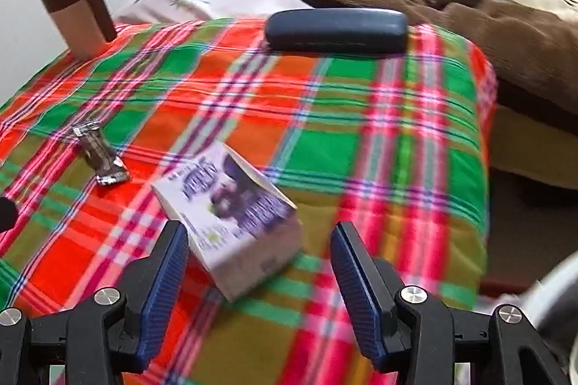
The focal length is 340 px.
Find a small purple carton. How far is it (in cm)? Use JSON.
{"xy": [228, 218], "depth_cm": 15.6}
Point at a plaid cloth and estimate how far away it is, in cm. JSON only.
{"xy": [353, 132], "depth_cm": 23.3}
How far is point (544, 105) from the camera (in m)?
0.37
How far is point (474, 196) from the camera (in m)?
0.18
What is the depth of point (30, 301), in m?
0.18
